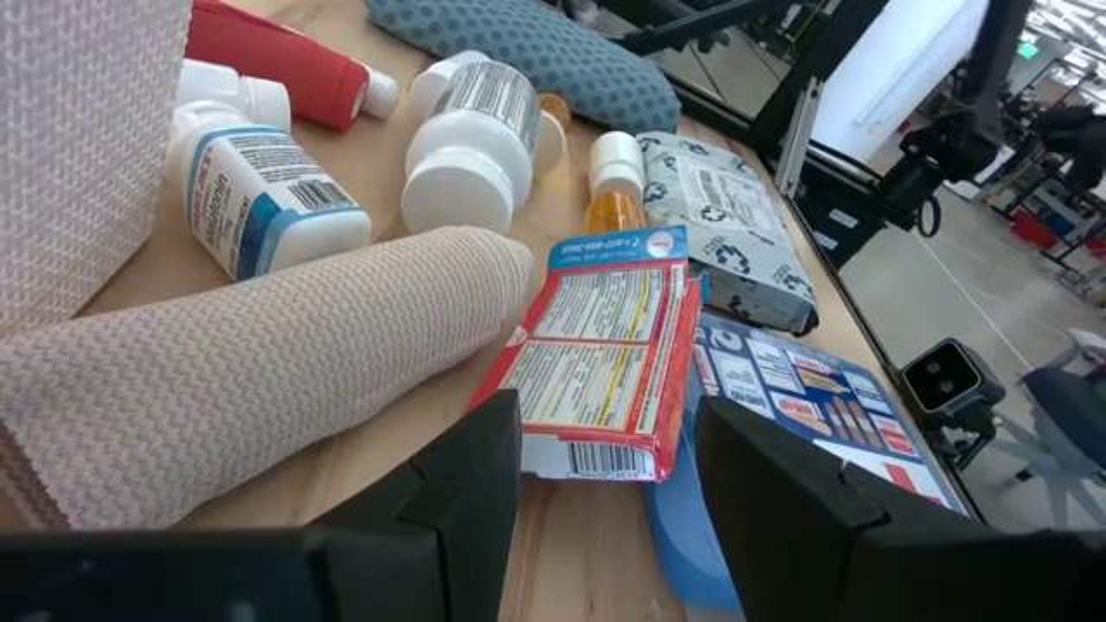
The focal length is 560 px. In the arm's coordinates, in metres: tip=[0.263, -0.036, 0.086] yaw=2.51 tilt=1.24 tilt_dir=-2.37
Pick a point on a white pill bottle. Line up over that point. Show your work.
White pill bottle: pixel (273, 216)
Going straight down, the gripper lands at: (494, 547)
Gap right in the picture ≈ -0.090 m
Gap up in the picture ≈ 0.093 m
Picture right, in the arm's axes = (cos(yaw), sin(yaw)) = (cos(2.51), sin(2.51)) = (-0.807, 0.590)
Picture up, in the arm's axes = (-sin(yaw), cos(yaw)) = (-0.590, -0.807)
Move = gap right × picture right + gap up × picture up = -0.090 × (-0.807, 0.590) + 0.093 × (-0.590, -0.807) = (0.018, -0.128) m
New position = tip + move = (0.263, -0.036) + (0.018, -0.128) = (0.281, -0.164) m
Distance to move = √(0.018² + (-0.128)²) = 0.129 m
Lined up to begin with (within 0.02 m)? 0.129 ≥ 0.02, so no
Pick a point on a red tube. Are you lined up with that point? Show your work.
Red tube: pixel (235, 40)
Going straight down, the gripper lands at: (494, 547)
Gap right in the picture ≈ -0.163 m
Gap up in the picture ≈ 0.241 m
Picture right, in the arm's axes = (cos(yaw), sin(yaw)) = (cos(2.51), sin(2.51)) = (-0.807, 0.590)
Picture up, in the arm's axes = (-sin(yaw), cos(yaw)) = (-0.590, -0.807)
Move = gap right × picture right + gap up × picture up = -0.163 × (-0.807, 0.590) + 0.241 × (-0.590, -0.807) = (-0.011, -0.291) m
New position = tip + move = (0.263, -0.036) + (-0.011, -0.291) = (0.252, -0.327) m
Distance to move = √((-0.011)² + (-0.291)²) = 0.291 m
Lined up (within 0.02 m)? 0.291 ≥ 0.02, so no
